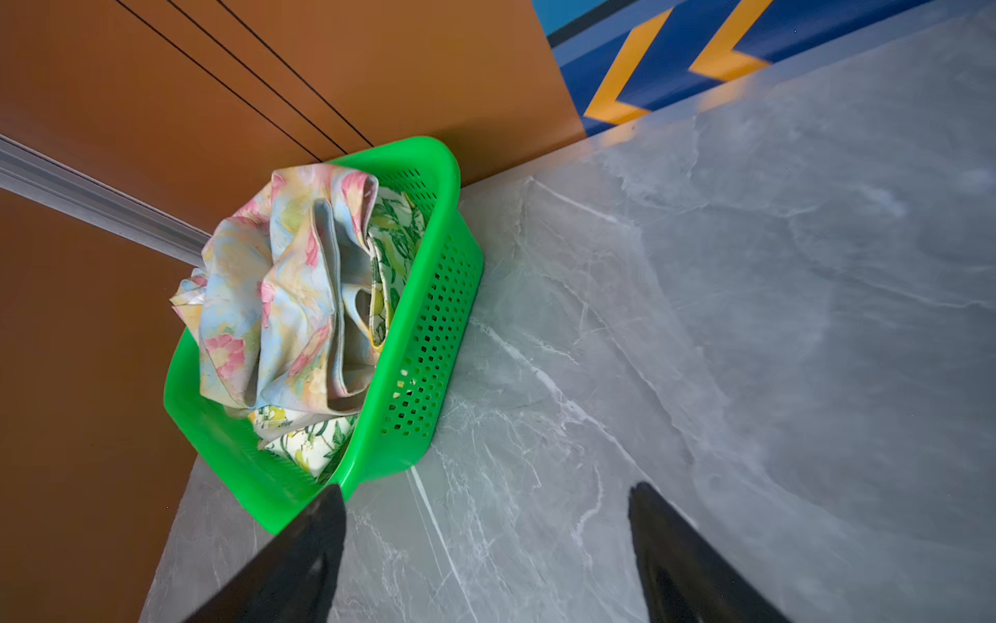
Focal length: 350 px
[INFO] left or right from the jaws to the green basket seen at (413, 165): left
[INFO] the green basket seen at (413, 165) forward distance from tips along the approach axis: 9.4 in
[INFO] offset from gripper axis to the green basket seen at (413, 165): 2.2 in left / 2.1 in up
